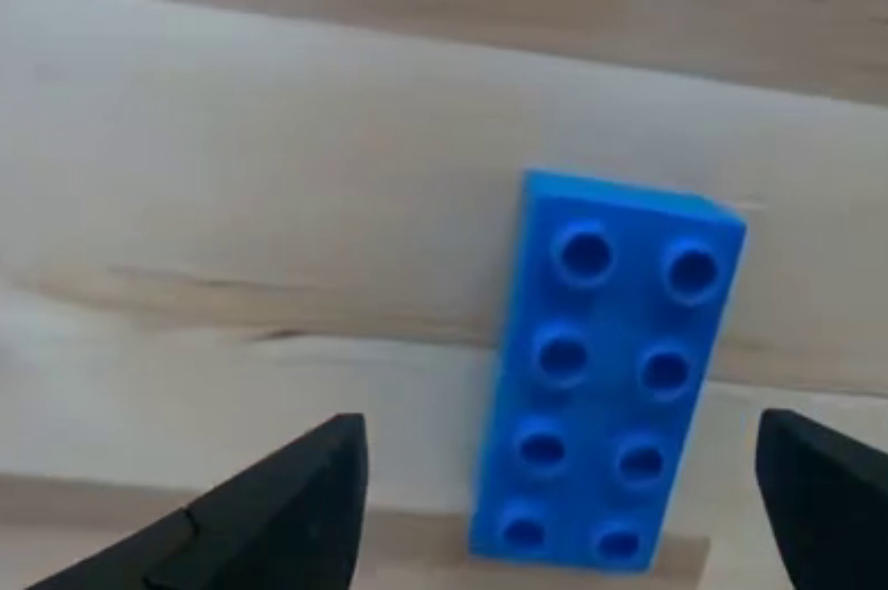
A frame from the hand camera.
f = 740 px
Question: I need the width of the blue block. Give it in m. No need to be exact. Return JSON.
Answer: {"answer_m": 0.04}

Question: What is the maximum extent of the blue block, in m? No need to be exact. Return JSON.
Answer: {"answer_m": 0.07}

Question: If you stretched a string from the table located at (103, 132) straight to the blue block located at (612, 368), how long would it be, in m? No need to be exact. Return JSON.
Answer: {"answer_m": 0.09}

